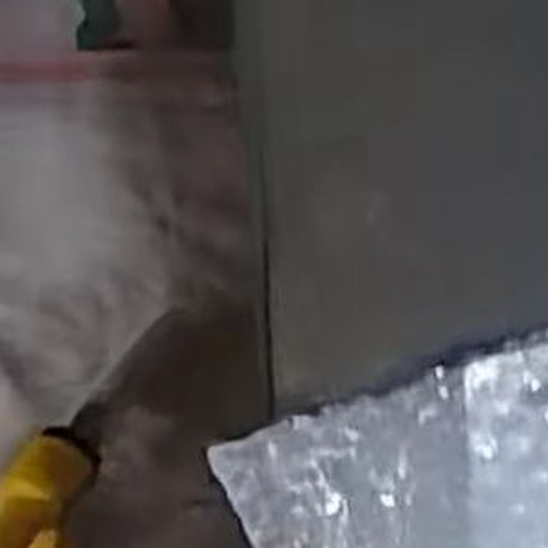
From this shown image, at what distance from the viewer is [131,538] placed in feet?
3.640

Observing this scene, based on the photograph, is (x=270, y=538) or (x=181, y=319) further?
(x=181, y=319)

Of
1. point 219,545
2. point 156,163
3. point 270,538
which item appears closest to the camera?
point 270,538

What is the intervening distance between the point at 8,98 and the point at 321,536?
1.171m

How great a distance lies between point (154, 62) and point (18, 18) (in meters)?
0.151

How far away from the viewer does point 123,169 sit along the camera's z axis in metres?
1.381

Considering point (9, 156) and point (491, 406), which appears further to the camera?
point (9, 156)

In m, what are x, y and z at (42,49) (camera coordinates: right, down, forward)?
(-0.237, -0.231, 1.383)

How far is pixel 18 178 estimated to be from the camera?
1399 millimetres

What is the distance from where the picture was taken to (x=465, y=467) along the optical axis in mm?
268

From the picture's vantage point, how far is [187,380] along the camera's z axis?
1156mm

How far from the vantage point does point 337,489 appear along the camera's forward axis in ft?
0.856

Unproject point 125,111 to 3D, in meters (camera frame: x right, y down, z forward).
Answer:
(-0.151, -0.167, 1.374)

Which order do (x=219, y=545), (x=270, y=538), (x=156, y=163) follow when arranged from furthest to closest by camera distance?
(x=156, y=163) > (x=219, y=545) > (x=270, y=538)

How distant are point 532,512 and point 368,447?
3.5cm

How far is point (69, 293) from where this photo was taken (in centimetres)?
119.4

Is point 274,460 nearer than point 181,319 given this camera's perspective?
Yes

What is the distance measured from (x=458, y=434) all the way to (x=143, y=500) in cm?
87.5

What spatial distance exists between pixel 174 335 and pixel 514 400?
2.931 feet

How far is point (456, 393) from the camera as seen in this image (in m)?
0.278

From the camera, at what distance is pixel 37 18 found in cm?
137.8

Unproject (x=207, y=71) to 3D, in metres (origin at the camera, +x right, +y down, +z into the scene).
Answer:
(-0.067, -0.204, 1.340)

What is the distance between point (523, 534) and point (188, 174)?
3.699 feet
